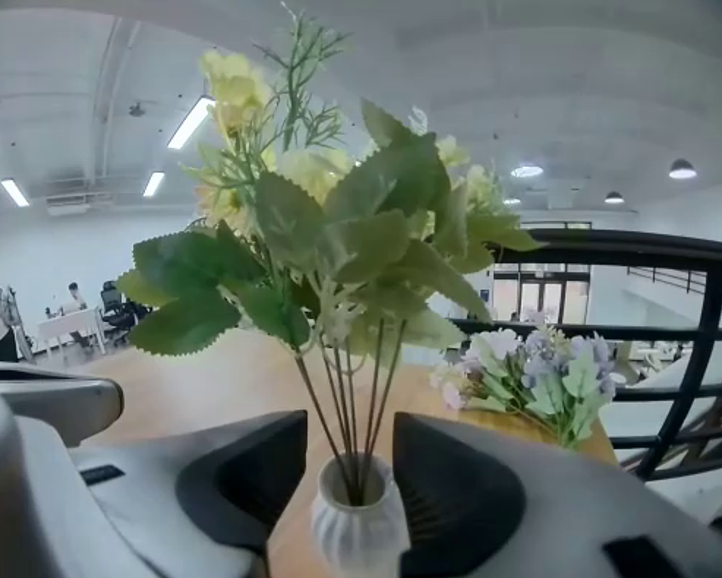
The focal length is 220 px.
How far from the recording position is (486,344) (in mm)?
296

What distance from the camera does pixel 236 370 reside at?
48.6 centimetres

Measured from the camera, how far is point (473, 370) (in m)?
0.295

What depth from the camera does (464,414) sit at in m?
0.268

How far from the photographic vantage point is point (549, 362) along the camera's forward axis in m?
0.242

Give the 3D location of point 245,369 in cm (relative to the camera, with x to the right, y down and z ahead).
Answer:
(-29.0, 20.0, 49.5)

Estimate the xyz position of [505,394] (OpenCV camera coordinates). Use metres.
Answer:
(0.196, 0.139, 0.249)

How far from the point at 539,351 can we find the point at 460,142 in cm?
499.3

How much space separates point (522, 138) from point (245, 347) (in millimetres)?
5454

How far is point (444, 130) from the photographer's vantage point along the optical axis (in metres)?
3.539

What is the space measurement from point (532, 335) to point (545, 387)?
4.02 inches

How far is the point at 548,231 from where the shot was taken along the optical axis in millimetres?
392

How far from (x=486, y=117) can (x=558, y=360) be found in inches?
179.60

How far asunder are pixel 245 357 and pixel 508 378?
617 mm

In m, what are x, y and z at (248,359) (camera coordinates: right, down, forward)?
(-0.313, 0.194, 0.556)

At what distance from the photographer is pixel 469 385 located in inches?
11.17

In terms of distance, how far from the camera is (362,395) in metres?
0.374

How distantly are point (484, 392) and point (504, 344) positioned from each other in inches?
2.94
